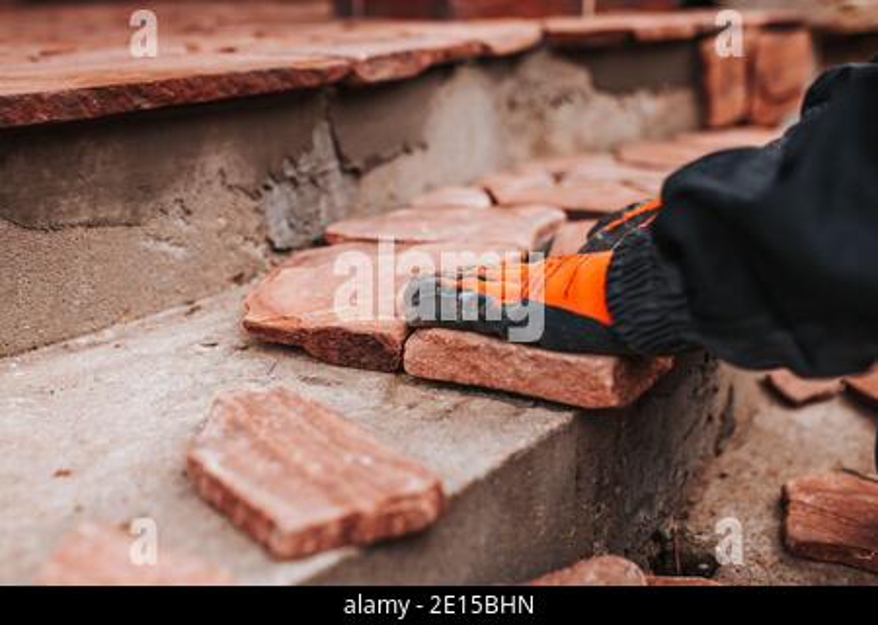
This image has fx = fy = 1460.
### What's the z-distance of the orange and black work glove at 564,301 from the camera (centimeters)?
97 cm from the camera.

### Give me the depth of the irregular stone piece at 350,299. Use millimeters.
About 1089 mm.

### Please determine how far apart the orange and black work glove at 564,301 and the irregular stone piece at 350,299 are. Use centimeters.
Looks like 19 cm.

